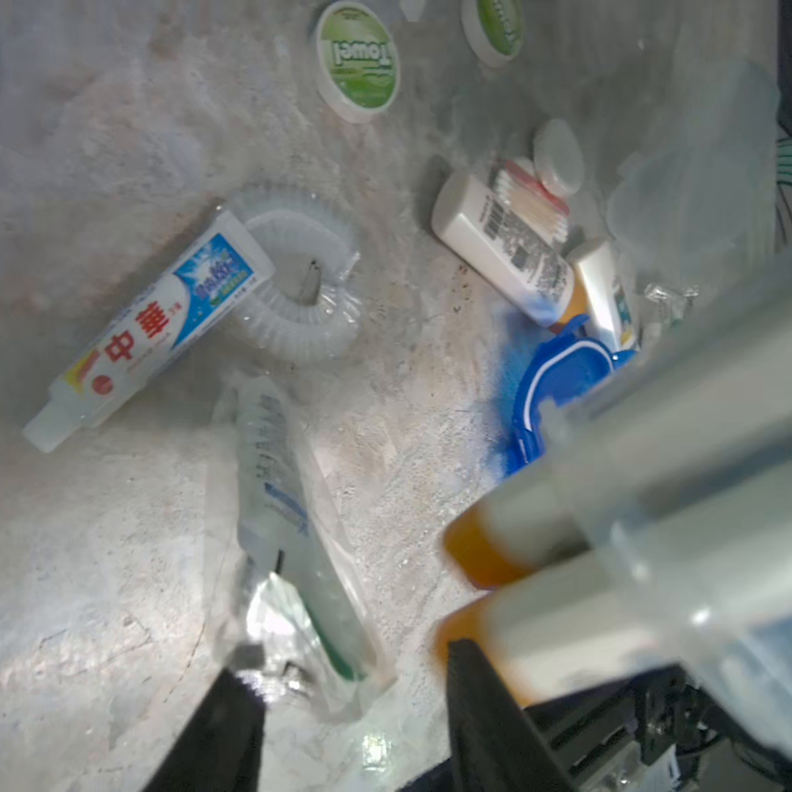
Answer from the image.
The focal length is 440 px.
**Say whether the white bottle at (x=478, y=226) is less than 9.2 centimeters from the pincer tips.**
No.

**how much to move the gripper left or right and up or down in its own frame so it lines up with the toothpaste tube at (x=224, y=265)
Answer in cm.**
Left 5.3 centimeters, up 5.3 centimeters.

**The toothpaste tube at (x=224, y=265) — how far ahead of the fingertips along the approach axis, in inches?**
4.9 inches.

